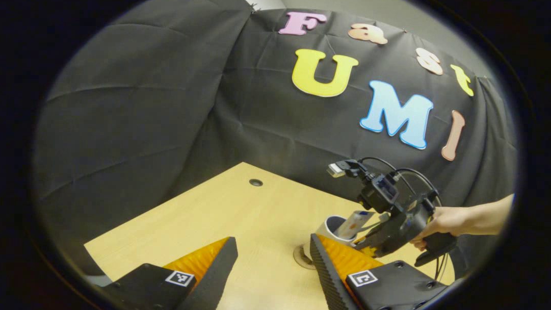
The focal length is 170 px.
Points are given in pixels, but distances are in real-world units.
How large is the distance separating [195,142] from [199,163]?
0.600 feet

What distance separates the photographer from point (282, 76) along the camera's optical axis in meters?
0.941

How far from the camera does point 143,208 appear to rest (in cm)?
65.1

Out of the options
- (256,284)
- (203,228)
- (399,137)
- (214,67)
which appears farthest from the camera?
(214,67)

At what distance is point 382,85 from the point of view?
2.444ft

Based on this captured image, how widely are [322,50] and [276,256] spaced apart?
4.227 ft

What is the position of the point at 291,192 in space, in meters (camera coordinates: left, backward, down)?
(-0.068, -0.651, 0.179)

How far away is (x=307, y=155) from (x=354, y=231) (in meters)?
0.641

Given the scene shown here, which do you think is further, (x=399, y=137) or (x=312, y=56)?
(x=312, y=56)

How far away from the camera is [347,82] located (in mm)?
819

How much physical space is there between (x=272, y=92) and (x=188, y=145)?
669mm

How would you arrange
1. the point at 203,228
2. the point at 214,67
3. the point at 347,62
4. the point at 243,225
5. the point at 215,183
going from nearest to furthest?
the point at 203,228 < the point at 243,225 < the point at 215,183 < the point at 347,62 < the point at 214,67

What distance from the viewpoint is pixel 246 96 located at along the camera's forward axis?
1.009 m

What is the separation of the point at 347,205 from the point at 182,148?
1012 millimetres

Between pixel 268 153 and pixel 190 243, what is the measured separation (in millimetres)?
725

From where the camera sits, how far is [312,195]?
2.238 feet

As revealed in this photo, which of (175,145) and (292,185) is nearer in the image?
(292,185)

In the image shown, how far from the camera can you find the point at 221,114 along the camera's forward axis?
1.059m

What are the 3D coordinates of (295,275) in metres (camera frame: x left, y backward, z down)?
(-0.040, -0.237, 0.274)

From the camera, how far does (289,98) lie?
918mm

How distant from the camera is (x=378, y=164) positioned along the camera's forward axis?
0.755m

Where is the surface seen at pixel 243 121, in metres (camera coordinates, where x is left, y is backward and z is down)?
(0.202, -1.002, -0.248)

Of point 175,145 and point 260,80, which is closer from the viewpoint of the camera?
point 175,145
